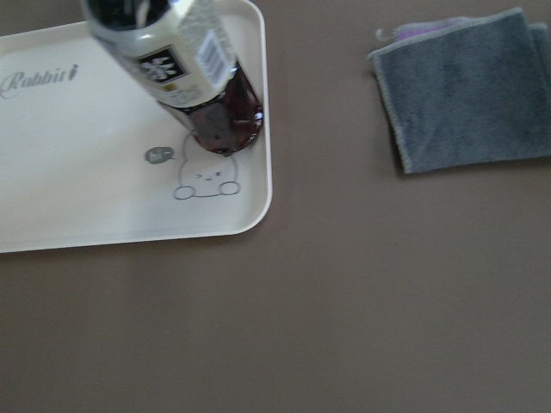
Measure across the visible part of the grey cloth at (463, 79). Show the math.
Physical size ~ 12.1 cm
Opposite edges: (455, 24), (477, 163)
Size in pixels = sqrt((477 - 455)**2 + (163 - 24)**2) = 141 px
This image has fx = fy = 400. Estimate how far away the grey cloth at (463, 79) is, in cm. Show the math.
Distance = focal length * physical size / size in pixels = 400 * 12.1 / 141 = 34.3 cm
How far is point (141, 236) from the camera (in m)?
0.362
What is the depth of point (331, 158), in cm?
34.3
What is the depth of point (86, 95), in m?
0.403
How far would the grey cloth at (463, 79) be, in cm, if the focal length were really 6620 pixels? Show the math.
Distance = focal length * physical size / size in pixels = 6620 * 12.1 / 141 = 568.1 cm
